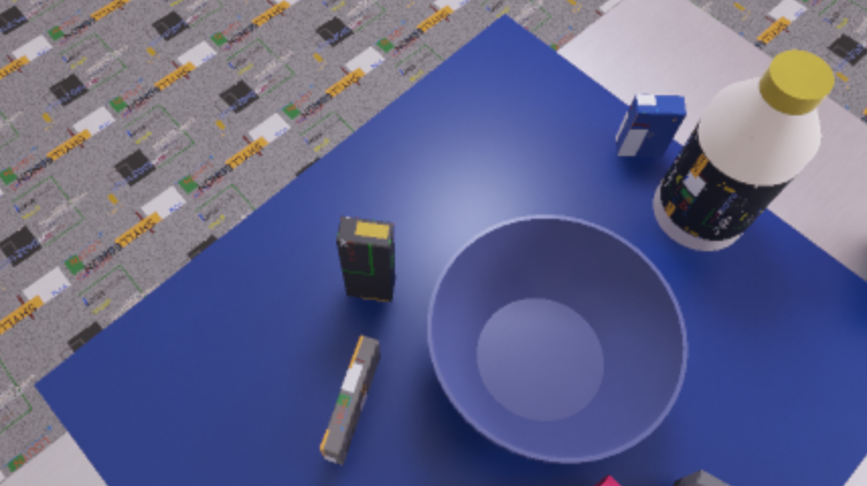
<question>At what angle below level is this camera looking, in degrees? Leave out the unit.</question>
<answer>65</answer>
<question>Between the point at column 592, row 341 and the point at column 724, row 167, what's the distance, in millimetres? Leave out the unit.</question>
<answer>124</answer>
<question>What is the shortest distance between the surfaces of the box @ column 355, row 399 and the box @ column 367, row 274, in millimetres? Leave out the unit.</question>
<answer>34</answer>
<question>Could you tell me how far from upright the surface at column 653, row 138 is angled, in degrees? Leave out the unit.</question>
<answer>0</answer>
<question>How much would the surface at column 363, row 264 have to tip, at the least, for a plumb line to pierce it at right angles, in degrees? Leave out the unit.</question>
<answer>90</answer>
